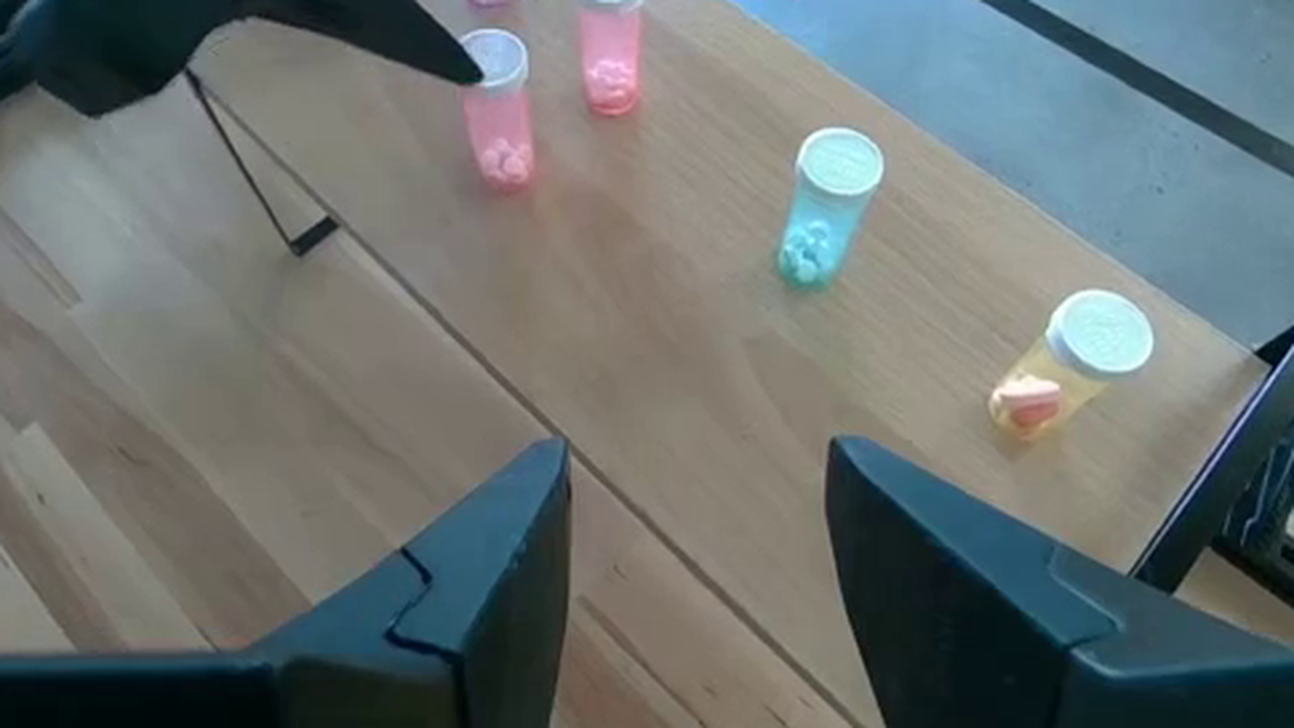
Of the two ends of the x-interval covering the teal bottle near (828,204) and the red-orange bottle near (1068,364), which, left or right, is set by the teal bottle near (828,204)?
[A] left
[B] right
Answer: [A]
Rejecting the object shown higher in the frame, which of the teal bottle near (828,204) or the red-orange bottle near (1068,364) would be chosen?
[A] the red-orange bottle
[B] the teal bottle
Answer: [A]
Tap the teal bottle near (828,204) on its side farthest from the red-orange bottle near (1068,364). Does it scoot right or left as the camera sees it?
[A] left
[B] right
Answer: [B]
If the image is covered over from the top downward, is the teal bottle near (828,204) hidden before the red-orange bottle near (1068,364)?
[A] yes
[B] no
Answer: [A]
